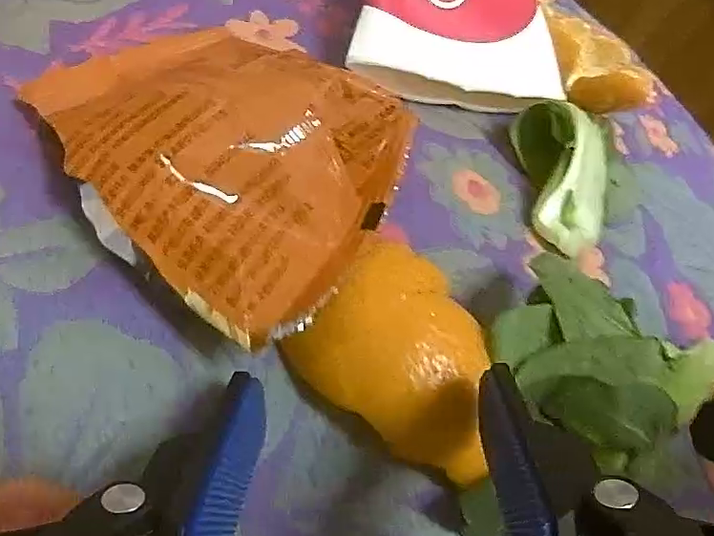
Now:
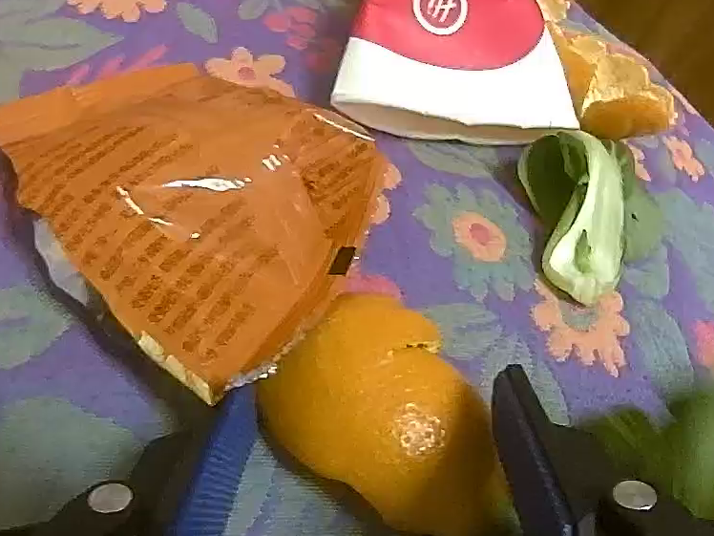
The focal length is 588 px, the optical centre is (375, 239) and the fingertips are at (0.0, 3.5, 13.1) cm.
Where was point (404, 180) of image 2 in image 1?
[413, 139]
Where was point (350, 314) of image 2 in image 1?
[368, 259]
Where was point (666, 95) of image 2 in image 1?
[644, 75]
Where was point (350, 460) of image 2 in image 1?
[364, 393]
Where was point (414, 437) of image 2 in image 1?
[423, 373]
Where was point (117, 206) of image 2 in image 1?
[162, 174]
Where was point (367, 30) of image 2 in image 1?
[380, 0]
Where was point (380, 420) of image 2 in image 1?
[392, 356]
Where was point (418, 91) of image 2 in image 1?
[424, 58]
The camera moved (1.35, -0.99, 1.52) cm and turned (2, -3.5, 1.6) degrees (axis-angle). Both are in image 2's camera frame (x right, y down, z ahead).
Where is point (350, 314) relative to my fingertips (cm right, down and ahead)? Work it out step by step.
In image 1: (368, 259)
Lens distortion: small
With the camera's turn undone = (368, 259) rotated by (-2, 3.5, -1.6) degrees = (405, 279)
Disparity in x = 405 - 350 = 55 px
Pixels from centre = 405 - 375 = 30 px
Depth = (focal length * move right - pixels from centre * move ahead) / disparity = (588 * 1.35 - 30 * 1.52) / 55 = (793.8 - 45.6) / 55 = 748.2 / 55 = 13.6 cm
Right of the camera = (x - centre x) * depth / focal length = (350 - 375) * 13.6 / 588 = -0.6 cm
Down from the camera = (y - centre y) * depth / focal length = (314 - 239) * 13.6 / 588 = 1.7 cm
Offset = (right, down, depth) - fingertips = (-0.6, 1.7, 13.6) - (0.0, 3.5, 13.1) = (-0.6, -1.8, 0.5) cm
Between the fingers? maybe
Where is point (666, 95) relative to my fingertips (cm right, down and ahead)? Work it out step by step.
In image 1: (644, 75)
Lens distortion: too large to triangulate
Depth by eye: about 22.8 cm
Right of the camera: about 12.7 cm
Down from the camera: about -6.3 cm
Offset = (right, down, depth) - fingertips = (12.7, -6.3, 22.8) - (0.0, 3.5, 13.1) = (12.7, -9.8, 9.7) cm
Between the fingers? no
